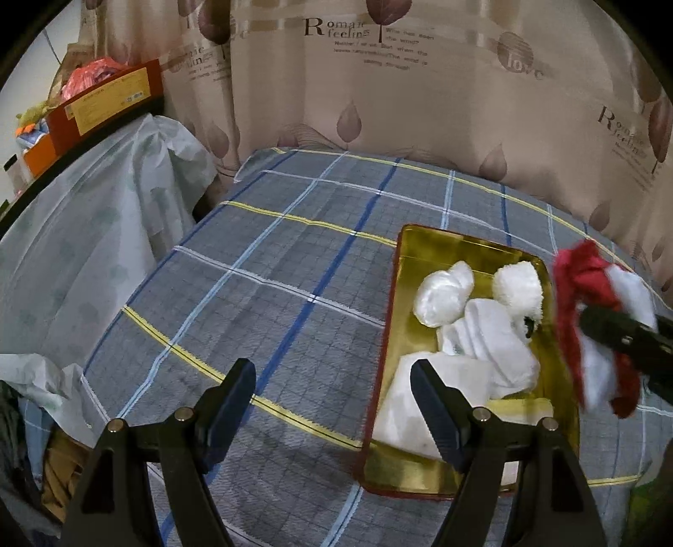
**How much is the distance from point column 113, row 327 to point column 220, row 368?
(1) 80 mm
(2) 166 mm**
2

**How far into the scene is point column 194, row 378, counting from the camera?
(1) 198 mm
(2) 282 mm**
1

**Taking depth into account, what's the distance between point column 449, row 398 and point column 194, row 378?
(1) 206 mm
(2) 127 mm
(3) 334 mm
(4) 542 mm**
1

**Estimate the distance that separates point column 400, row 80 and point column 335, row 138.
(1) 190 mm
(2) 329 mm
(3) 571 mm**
1

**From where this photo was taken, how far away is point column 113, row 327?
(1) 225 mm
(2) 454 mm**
1

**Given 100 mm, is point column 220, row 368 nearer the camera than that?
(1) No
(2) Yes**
1

